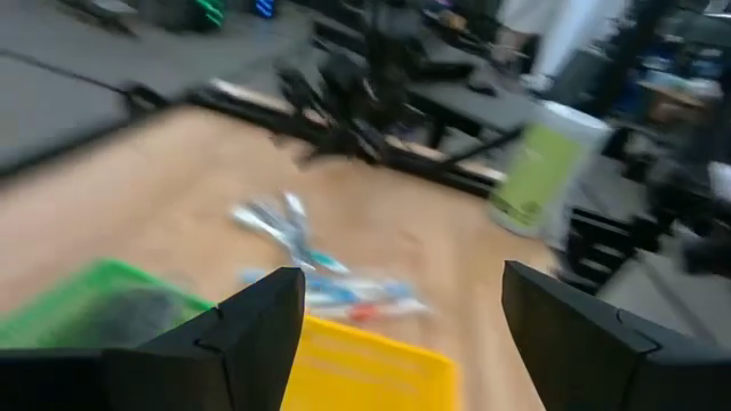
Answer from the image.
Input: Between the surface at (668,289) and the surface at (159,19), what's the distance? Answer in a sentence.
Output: The surface at (159,19) lies at a distance from the surface at (668,289) of about 525 cm.
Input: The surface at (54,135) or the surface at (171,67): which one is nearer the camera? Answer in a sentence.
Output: Between the surface at (54,135) and the surface at (171,67), the one closer to the camera is the surface at (54,135).
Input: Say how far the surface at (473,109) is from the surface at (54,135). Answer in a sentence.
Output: The estimated distance from the surface at (54,135) to the surface at (473,109) is 217 cm.
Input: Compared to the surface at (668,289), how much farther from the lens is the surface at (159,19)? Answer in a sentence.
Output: From the viewpoint, the surface at (159,19) is farther than the surface at (668,289) by approximately 186 cm.
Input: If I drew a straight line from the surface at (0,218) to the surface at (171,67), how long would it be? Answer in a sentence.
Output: A string stretched from the surface at (0,218) to the surface at (171,67) would measure 341 cm.
